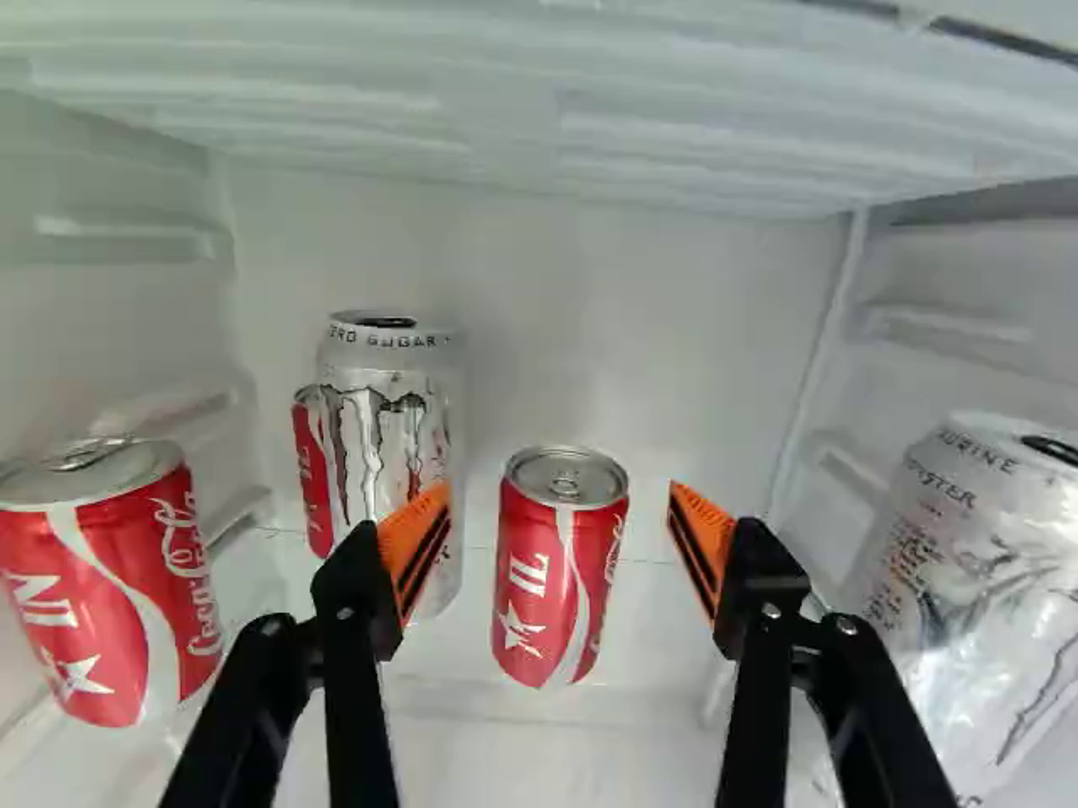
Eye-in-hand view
What's the small red can at 563,583's width in millimeters? Number only. 51
length the small red can at 563,583 please
Answer in millimeters. Number only. 102
Measure the straight-line distance from the small red can at 563,583 to the silver can at 977,590. Answer in millimeters. Number only. 127
depth of the silver can at 977,590
Answer in millimeters. Number only. 106
